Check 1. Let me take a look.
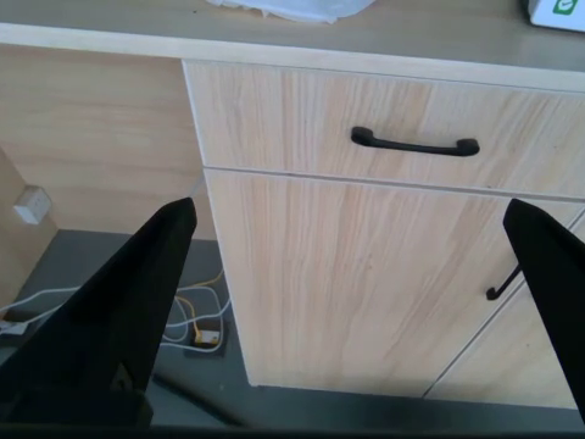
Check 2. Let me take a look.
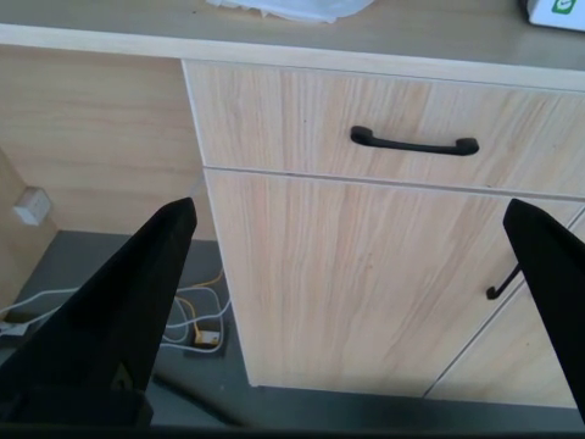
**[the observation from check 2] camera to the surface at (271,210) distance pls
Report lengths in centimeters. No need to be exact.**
51

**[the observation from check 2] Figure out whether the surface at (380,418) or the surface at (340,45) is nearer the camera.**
surface at (340,45)

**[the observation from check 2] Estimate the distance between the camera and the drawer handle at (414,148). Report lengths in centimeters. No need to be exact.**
39

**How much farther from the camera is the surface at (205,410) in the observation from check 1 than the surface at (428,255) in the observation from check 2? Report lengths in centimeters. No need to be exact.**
49

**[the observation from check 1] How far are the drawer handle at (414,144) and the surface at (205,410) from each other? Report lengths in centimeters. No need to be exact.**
91

